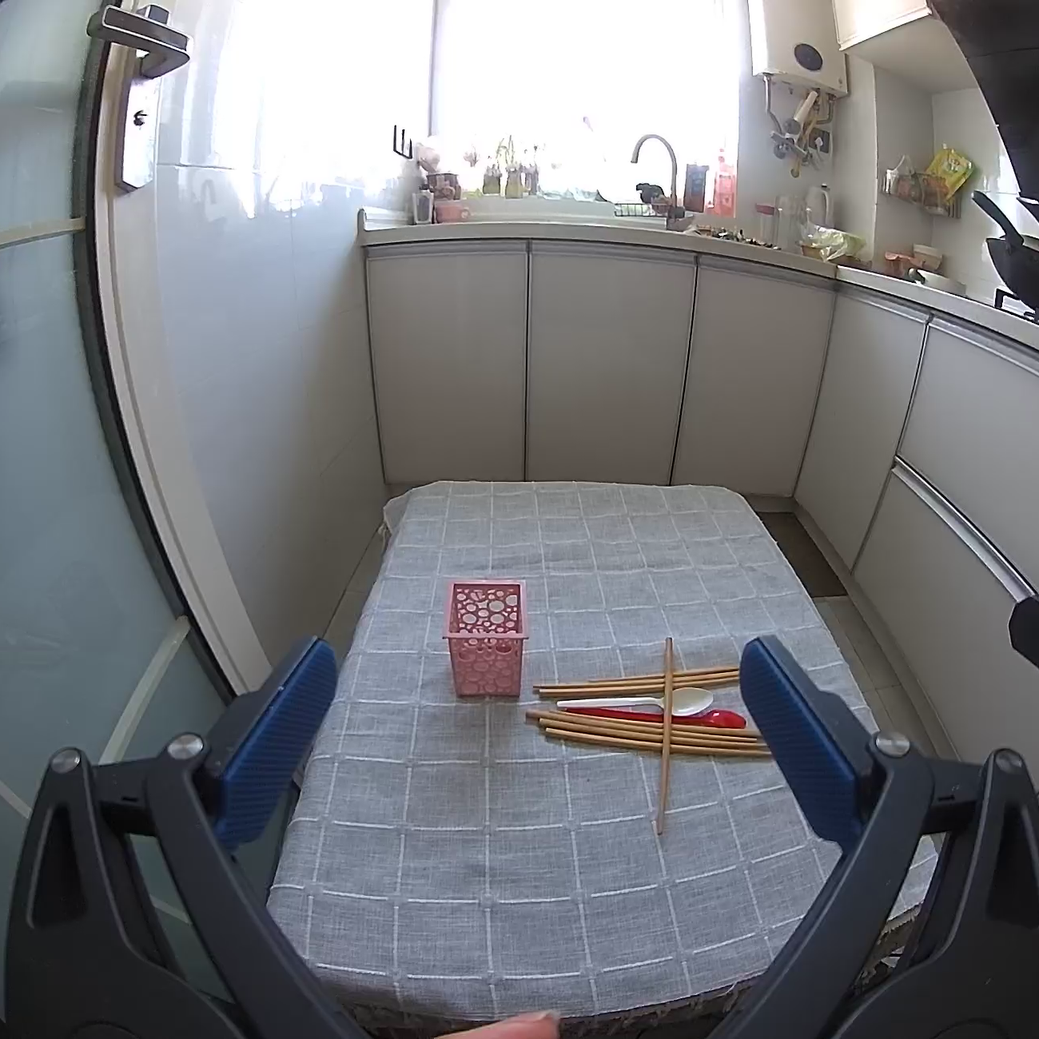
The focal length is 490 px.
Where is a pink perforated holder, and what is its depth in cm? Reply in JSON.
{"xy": [485, 636], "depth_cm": 40.3}
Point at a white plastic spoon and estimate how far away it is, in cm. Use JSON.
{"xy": [689, 701], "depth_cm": 44.7}
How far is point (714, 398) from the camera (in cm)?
113.7
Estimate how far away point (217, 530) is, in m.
0.548
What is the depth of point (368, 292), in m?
1.004
